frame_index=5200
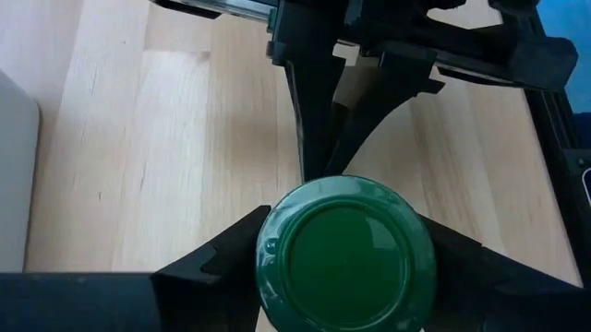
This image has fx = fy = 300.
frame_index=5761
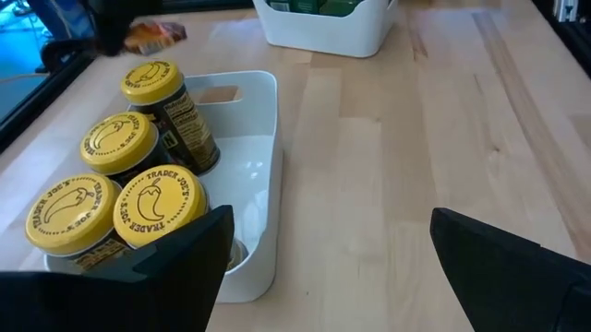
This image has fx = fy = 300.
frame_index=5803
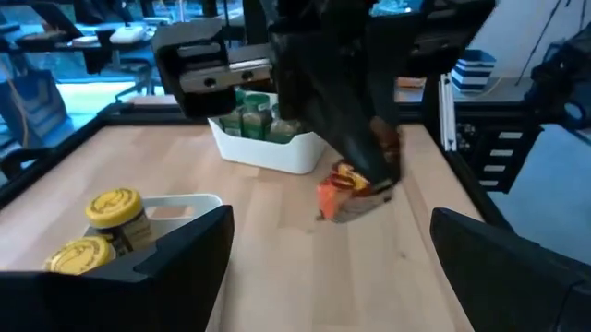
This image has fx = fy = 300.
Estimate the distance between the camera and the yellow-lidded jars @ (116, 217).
I'd estimate 27.7 centimeters.

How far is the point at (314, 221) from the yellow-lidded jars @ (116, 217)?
About 23.9 centimeters.

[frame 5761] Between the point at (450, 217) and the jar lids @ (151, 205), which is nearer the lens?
The point at (450, 217) is closer to the camera.

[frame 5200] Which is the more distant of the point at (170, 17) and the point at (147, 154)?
The farther one is the point at (170, 17).

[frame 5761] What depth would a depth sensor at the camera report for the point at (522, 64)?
That's 37.1 centimeters.

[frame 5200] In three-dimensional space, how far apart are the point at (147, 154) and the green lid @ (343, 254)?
Estimated: 16.0 centimeters.

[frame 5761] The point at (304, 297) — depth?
23.0 centimeters, roughly.

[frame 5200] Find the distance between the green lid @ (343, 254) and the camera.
It's roughly 7.1 centimeters from the lens.

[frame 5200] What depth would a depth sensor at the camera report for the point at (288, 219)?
It's 7.3 centimeters away.

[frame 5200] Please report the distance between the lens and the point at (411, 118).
It's about 21.1 centimeters away.

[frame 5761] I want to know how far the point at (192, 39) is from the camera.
Around 51.6 centimeters.

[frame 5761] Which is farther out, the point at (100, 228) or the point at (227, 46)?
I think the point at (227, 46).

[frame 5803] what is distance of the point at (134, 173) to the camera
Around 52.2 centimeters.

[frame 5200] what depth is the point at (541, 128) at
Depth: 21.7 centimeters.

